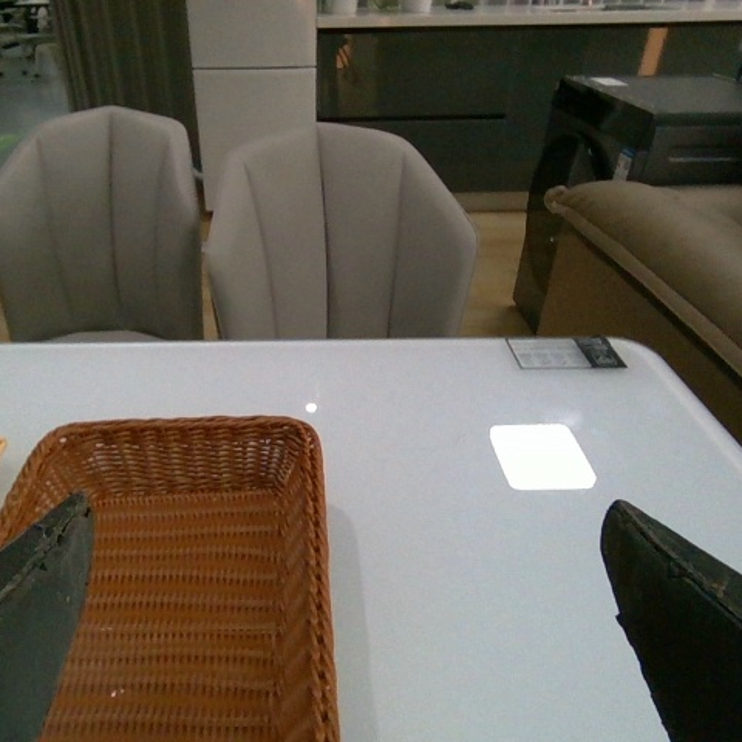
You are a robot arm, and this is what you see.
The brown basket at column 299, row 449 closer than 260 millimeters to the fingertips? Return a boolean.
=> False
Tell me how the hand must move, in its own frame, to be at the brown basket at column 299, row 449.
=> Left 8 millimeters, down 248 millimeters, forward 353 millimeters
